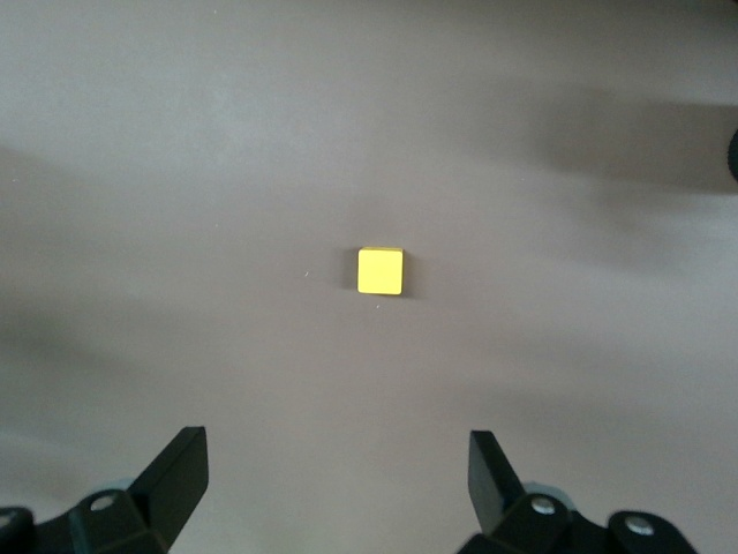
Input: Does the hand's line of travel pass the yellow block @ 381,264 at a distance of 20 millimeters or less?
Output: no
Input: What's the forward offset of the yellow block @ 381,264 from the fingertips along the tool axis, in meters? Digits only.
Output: 0.352
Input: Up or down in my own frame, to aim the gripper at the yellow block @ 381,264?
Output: up
